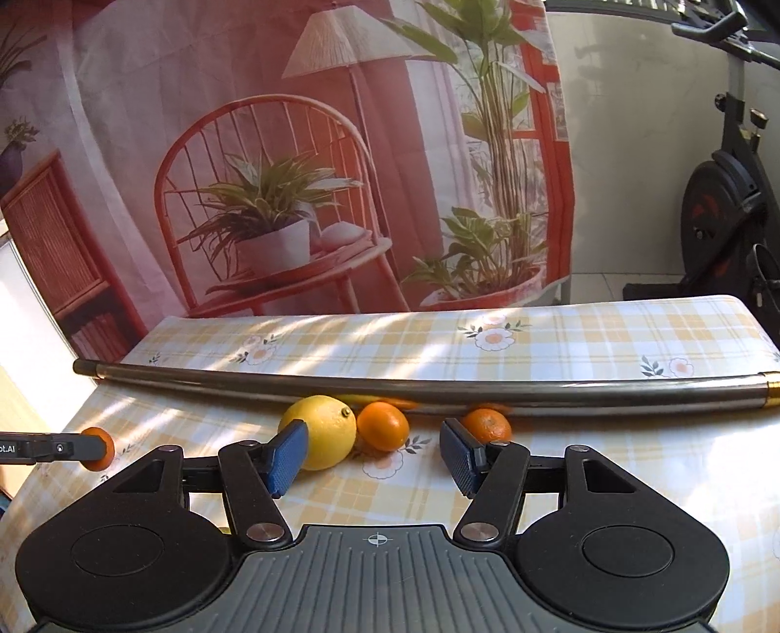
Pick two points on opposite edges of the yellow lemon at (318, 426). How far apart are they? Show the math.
Physical size ≈ 5.2 cm
Endpoints: (302, 399), (340, 461)
Apparent size = √((340 - 302)² + (461 - 399)²) = 73 px
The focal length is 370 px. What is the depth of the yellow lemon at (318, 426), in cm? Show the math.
Distance from the camera = focal length × physical size / apparent size = 370 × 5.2 / 73 = 26.4 cm
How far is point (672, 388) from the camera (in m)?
0.199
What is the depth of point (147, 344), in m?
0.543
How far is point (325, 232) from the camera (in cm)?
65.4
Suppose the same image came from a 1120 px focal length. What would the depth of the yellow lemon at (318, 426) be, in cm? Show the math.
Distance from the camera = focal length × physical size / apparent size = 1120 × 5.2 / 73 = 79.8 cm
